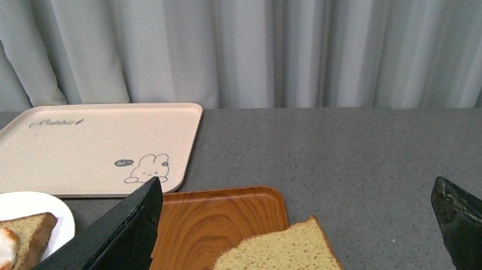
Work out how much the end effector should move sideways and vertically to point at the wood-grain tray near 201,224. The horizontal and vertical correction to target the wood-grain tray near 201,224 is 9.2 centimetres left and 28.5 centimetres down.
How far must the jaws travel forward to reach the level of the wood-grain tray near 201,224? The fingertips would come level with the wood-grain tray near 201,224 after a forward move of 23.1 centimetres.
